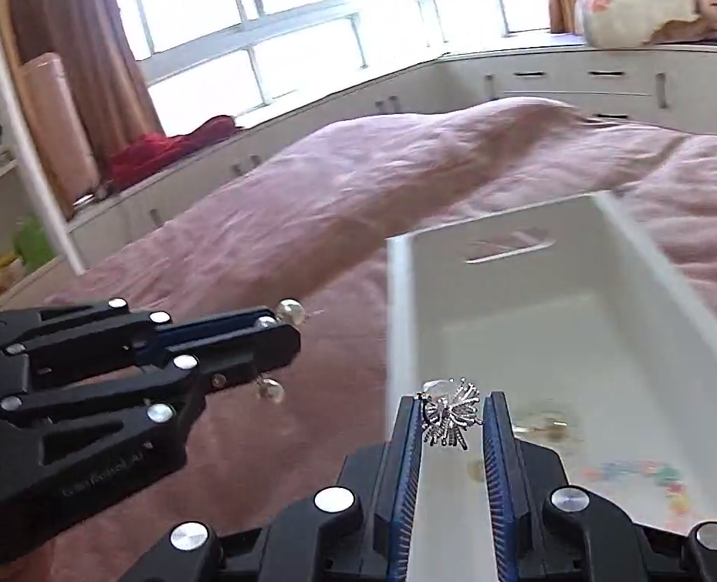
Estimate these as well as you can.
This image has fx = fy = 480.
Prompt: What is the true 3D distance from pixel (167,186) to pixel (338,9)?
Response: About 1.54 m

Prompt: What is the true 3D distance from pixel (145,159) to pixel (93,506)?
Response: About 1.80 m

Prompt: What is the true 3D distance from pixel (610,371) to pixel (498,28)?
Response: About 2.61 m

